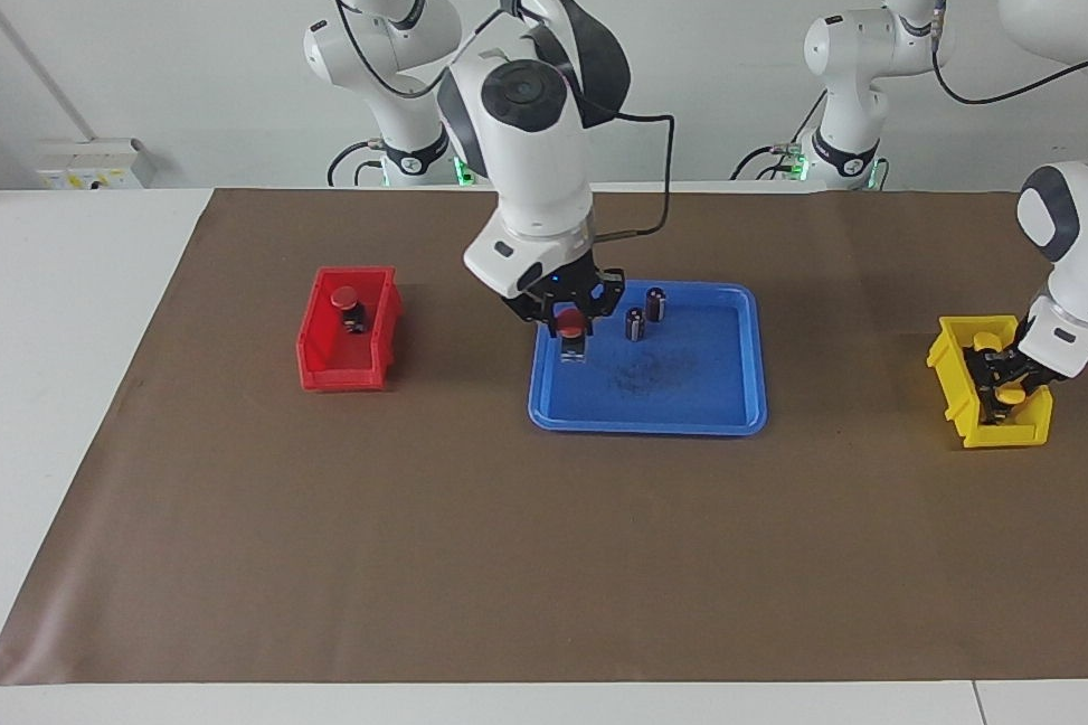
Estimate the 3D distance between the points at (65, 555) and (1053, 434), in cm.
130.1
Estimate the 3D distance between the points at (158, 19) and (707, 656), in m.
1.802
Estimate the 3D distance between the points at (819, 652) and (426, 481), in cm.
53.6
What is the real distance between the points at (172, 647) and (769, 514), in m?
0.731
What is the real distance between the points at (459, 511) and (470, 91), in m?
0.545
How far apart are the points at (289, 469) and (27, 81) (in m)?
1.510
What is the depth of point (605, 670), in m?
0.786
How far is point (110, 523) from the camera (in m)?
0.876
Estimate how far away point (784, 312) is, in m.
1.092
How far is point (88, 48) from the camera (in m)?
1.645
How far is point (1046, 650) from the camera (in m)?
0.808
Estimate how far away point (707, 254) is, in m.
1.163
